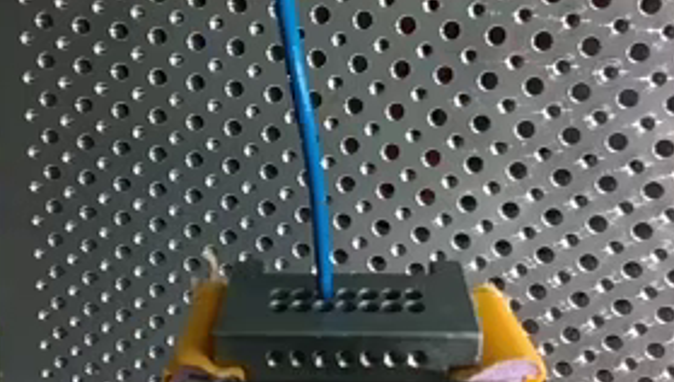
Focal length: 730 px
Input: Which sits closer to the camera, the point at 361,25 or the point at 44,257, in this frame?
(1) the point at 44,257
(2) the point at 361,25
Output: 2
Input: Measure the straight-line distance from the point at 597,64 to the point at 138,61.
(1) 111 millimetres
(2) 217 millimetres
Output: 2
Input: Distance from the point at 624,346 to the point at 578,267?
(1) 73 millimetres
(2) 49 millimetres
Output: 2
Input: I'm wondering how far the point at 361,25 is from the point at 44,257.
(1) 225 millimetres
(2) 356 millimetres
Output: 1
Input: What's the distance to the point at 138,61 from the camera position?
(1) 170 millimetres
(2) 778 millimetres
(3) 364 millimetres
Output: 3
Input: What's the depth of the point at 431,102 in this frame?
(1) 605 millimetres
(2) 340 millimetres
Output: 2
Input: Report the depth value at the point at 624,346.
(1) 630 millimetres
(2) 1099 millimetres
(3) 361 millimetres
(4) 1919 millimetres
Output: 3
